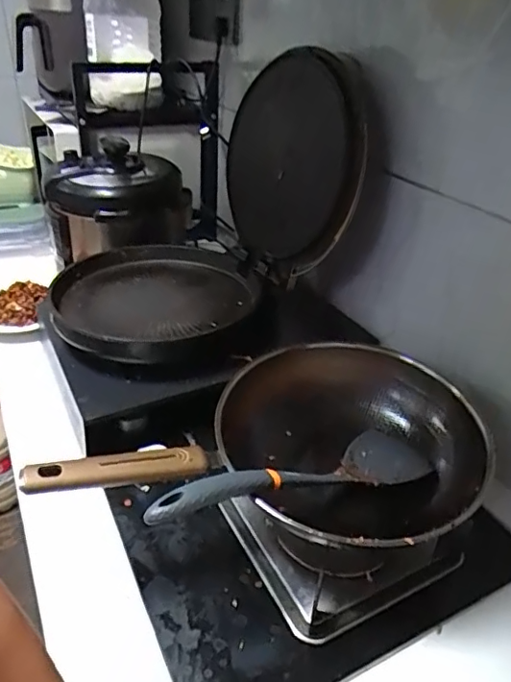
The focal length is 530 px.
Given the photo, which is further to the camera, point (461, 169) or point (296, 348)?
point (461, 169)

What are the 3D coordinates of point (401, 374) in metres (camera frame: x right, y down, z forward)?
(0.194, 0.044, 0.713)

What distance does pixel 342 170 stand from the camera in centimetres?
79.4

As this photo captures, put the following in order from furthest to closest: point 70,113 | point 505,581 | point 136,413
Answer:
point 70,113, point 136,413, point 505,581

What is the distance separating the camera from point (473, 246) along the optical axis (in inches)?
28.59

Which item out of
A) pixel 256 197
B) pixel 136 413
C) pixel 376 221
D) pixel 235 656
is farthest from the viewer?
pixel 256 197

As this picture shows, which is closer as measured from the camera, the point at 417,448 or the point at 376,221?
the point at 417,448

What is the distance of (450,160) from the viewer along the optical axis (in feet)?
2.827

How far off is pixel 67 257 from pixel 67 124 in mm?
298

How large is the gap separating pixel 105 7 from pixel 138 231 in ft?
1.746

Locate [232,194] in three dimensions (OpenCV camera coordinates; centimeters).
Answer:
(-4.2, -27.5, 100.3)

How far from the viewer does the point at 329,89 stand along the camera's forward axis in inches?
29.66

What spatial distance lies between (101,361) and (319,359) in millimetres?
313

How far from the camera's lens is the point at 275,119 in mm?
893

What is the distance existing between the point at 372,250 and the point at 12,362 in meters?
0.661

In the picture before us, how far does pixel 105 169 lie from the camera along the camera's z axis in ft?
3.400

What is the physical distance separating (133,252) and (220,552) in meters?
0.581

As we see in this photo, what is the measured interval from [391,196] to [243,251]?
29.1 cm

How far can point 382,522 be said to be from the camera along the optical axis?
59.3 centimetres

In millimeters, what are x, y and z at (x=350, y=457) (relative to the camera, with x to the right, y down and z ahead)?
(117, 144, 659)

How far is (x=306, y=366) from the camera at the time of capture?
28.83 inches

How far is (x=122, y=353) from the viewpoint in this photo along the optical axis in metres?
0.741
